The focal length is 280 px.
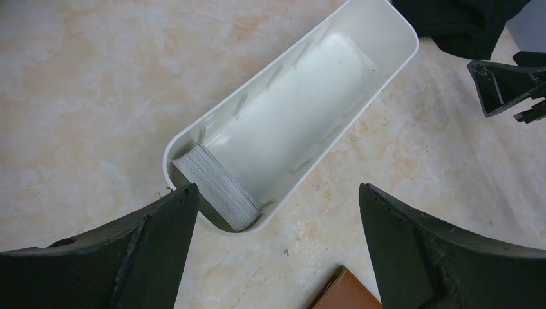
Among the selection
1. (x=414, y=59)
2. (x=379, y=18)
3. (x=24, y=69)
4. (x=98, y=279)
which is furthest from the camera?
(x=414, y=59)

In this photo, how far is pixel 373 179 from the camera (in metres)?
0.36

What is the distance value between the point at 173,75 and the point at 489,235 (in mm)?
478

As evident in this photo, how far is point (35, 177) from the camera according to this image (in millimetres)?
254

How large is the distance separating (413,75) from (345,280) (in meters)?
0.33

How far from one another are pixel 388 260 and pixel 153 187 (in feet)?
0.80

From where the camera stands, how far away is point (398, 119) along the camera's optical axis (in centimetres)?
40.3

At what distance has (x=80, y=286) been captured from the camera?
0.06 meters

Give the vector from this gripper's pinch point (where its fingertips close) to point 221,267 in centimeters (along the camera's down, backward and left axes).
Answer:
(9.5, -13.1, 5.7)

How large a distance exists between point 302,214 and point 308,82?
0.17 metres

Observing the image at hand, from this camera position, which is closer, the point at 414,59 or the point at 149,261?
the point at 149,261

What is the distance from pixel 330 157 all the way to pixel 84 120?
27.6 cm

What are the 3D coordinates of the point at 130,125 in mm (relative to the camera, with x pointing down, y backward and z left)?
(-31, -291, 155)

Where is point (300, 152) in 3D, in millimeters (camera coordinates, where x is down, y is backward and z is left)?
(-2, -341, -28)

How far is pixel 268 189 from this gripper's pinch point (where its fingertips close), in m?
0.17

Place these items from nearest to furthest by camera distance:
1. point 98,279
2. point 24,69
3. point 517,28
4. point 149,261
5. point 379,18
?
point 98,279 → point 149,261 → point 24,69 → point 379,18 → point 517,28

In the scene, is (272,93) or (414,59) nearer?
(272,93)

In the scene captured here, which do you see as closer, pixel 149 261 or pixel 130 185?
pixel 149 261

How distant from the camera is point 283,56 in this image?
0.906 feet

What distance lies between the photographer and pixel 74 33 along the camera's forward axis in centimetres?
30.0

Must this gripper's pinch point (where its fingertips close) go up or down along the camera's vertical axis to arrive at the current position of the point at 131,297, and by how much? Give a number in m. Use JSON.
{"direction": "down", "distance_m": 0.023}

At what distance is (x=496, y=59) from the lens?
51.4cm

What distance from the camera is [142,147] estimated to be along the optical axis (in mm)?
289

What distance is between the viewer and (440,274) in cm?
7.5

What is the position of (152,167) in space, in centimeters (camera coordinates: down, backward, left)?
(1.3, -28.7, 12.9)

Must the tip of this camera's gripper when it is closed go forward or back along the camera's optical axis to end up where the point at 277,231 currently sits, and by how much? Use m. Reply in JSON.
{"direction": "forward", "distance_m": 0.158}

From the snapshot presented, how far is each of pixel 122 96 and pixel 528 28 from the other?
74.3cm
